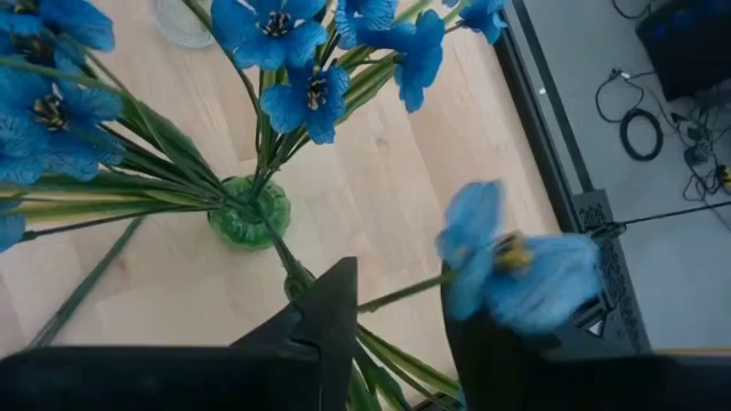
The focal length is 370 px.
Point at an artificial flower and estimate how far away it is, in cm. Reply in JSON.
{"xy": [267, 32], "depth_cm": 11.5}
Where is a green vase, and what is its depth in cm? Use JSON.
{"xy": [237, 224], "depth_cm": 28.1}
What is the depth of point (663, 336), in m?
1.707
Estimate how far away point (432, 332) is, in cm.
38.4
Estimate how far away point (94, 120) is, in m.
0.106
